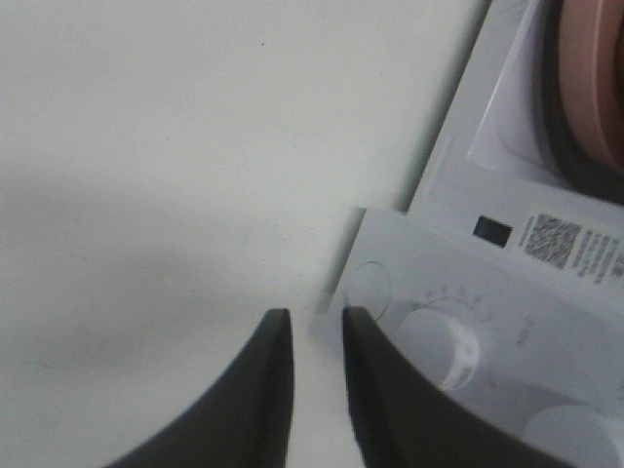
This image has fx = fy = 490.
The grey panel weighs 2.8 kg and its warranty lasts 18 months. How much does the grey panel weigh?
The grey panel weighs 2.8 kg.
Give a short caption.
Gripper near a grey panel
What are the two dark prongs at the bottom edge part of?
Gripper
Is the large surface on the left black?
No, it's whitish.
Give me the range from the camera to the round button located at (370, 283). [cm] Number only.
29.0
